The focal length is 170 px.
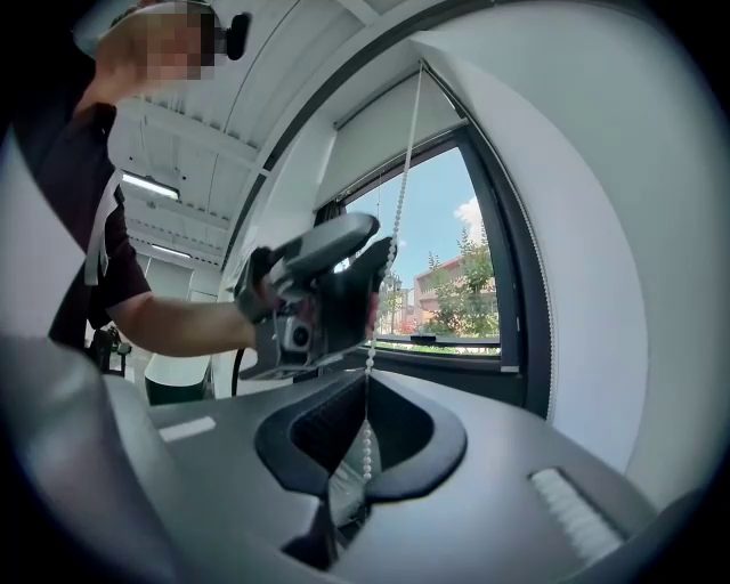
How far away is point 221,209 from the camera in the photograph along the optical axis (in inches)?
87.43

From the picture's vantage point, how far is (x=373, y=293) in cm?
16.9

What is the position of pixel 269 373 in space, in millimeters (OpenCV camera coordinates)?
(-90, 77, 134)

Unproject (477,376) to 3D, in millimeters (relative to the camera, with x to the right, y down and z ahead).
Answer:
(204, 168, 275)

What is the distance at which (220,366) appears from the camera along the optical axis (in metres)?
0.978

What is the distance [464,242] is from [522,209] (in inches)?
13.20

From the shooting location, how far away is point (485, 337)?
54.8 cm

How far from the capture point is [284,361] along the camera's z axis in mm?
135

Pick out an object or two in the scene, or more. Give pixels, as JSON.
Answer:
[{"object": "pale roller blind", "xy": [394, 120]}, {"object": "bead chain", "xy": [367, 439]}]

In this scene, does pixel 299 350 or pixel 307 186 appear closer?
pixel 299 350

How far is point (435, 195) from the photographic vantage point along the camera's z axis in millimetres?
606

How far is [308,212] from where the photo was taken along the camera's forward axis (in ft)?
2.491

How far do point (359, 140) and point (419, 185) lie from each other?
416mm

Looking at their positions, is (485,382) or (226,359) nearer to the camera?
(485,382)

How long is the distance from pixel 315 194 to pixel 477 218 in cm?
75.0

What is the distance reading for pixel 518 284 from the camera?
0.847 ft

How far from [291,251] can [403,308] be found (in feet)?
2.188

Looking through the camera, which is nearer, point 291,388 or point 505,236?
point 291,388
